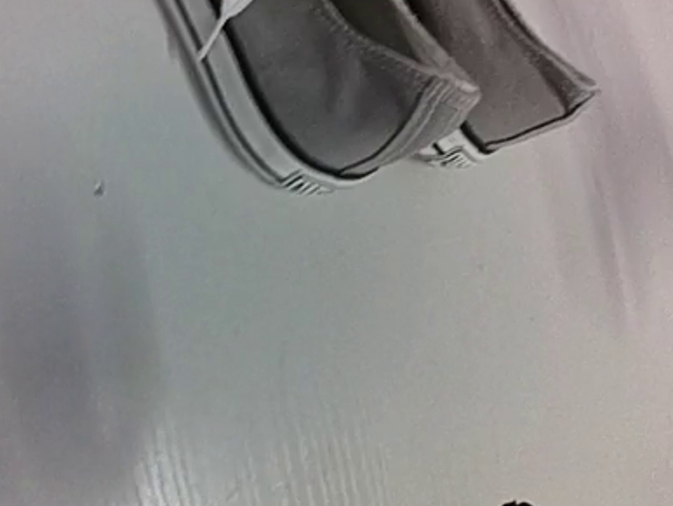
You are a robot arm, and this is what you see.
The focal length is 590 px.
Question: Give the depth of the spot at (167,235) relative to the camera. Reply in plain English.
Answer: About 7.6 inches.

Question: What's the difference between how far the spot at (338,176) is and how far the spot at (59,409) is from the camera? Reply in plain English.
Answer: Around 1.6 inches, I think.

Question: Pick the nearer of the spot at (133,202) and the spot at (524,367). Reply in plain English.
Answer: The spot at (133,202) is closer.

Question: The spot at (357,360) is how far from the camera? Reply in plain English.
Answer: 9.0 inches, roughly.

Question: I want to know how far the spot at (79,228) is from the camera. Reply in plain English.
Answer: 7.0 inches, roughly.

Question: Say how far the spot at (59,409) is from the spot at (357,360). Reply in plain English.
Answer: Looks like 4.4 inches.

